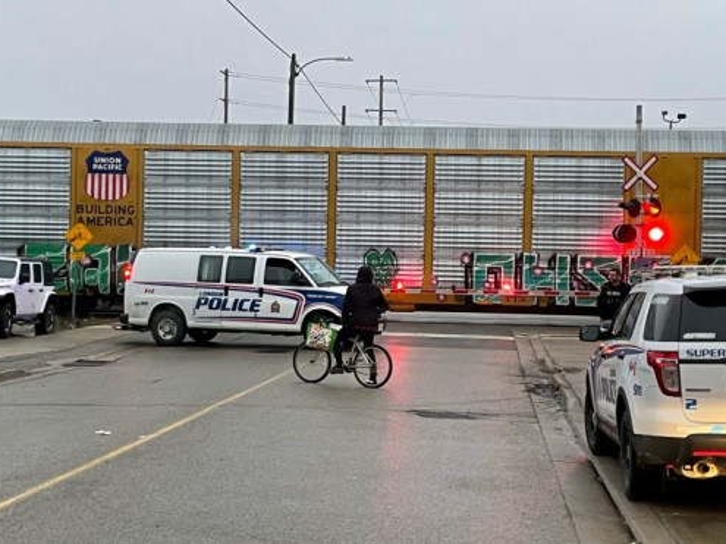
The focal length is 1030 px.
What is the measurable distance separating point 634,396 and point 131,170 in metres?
23.3

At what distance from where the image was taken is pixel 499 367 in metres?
18.7

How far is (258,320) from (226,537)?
14.9 m

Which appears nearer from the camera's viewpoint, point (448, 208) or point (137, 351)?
point (137, 351)

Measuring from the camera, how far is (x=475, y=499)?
310 inches

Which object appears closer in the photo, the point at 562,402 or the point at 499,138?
the point at 562,402

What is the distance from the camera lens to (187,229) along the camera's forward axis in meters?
28.6

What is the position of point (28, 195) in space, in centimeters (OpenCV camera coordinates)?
(-946, -216, 2914)

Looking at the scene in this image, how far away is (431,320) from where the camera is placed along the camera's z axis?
3127 centimetres

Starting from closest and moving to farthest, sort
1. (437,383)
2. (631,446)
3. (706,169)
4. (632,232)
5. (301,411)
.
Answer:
(631,446) → (301,411) → (437,383) → (632,232) → (706,169)

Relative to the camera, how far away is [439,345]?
76.0 ft

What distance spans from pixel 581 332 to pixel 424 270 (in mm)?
18057

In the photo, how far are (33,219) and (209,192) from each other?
16.8 feet

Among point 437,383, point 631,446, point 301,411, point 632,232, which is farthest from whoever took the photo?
point 632,232

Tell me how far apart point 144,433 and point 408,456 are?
2858 millimetres

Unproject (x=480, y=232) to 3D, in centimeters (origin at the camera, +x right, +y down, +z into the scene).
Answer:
(319, -108, 2791)

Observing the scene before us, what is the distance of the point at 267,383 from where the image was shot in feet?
50.4

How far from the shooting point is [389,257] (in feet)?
92.1

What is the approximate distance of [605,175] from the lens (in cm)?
2759

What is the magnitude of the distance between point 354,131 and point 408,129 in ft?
4.98

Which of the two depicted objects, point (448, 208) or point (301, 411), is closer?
point (301, 411)

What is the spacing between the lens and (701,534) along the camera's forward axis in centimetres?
676

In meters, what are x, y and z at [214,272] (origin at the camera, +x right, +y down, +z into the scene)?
(-3.13, 0.00, 21.72)
